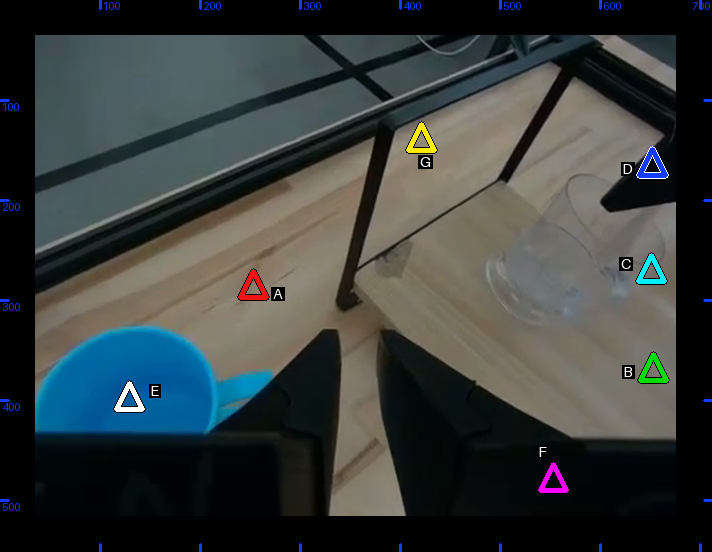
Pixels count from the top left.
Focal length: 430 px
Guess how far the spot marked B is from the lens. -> 34.1 cm
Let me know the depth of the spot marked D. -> 27.5 cm
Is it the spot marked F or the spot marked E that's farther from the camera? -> the spot marked E
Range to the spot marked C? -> 46.1 cm
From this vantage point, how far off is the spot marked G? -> 50.7 cm
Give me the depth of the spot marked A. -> 35.7 cm
